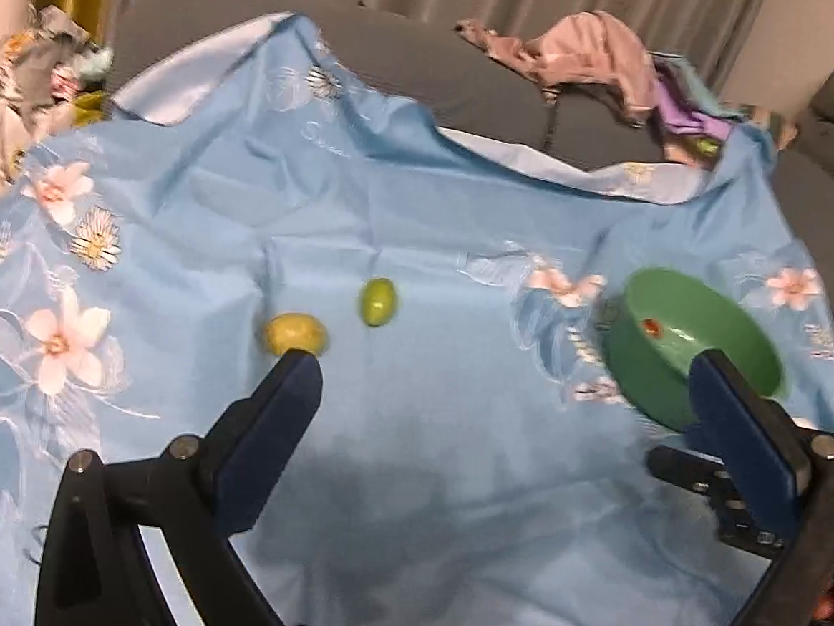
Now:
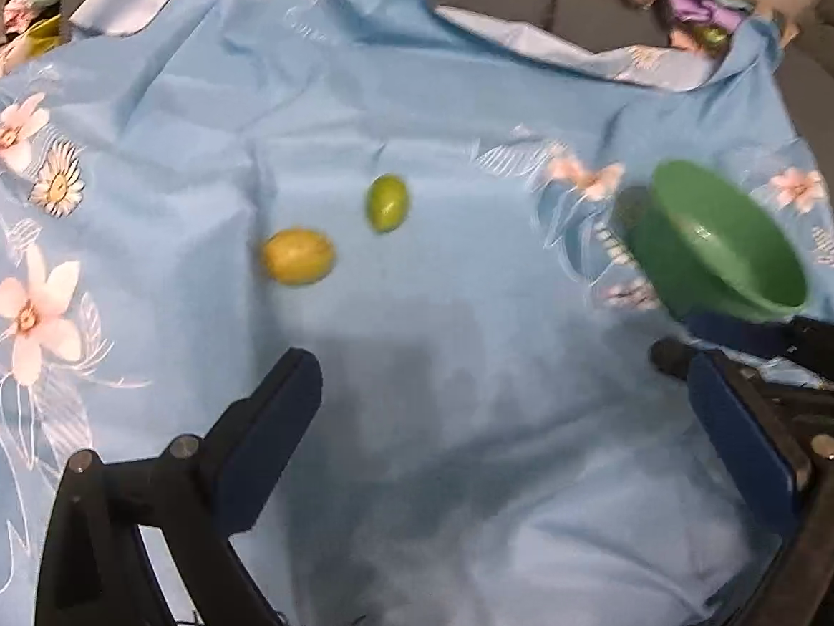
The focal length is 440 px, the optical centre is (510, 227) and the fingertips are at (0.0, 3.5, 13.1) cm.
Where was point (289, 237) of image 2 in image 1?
[289, 319]
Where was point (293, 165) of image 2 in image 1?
[300, 262]
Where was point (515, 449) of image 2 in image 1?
[482, 522]
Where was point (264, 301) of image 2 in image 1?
[263, 368]
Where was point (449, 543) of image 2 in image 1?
[419, 602]
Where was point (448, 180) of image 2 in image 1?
[435, 286]
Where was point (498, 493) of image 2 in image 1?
[466, 560]
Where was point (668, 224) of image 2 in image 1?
[635, 327]
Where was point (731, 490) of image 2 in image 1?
[690, 565]
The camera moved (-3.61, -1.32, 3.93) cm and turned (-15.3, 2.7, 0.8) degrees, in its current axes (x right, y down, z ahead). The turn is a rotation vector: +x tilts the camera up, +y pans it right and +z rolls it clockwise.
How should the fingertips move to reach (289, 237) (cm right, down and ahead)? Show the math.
Same point in image 1: (289, 319)
Lens distortion: too large to triangulate
Estimated depth ~ 24.0 cm
Right of the camera ~ -13.3 cm
Down from the camera ~ 0.6 cm
From the fingertips = (right, down, depth) - fingertips = (-13.3, 0.6, 24.0) - (0.0, 3.5, 13.1) = (-13.3, -2.9, 10.9) cm
Between the fingers? no
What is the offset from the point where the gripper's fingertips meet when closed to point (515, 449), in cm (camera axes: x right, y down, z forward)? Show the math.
Same point in image 1: (482, 522)
Lens distortion: too large to triangulate
Estimated depth ~ 22.4 cm
Right of the camera ~ 0.3 cm
Down from the camera ~ 12.4 cm
From the fingertips = (right, down, depth) - fingertips = (0.3, 12.4, 22.4) - (0.0, 3.5, 13.1) = (0.3, 8.9, 9.3) cm
Between the fingers? no
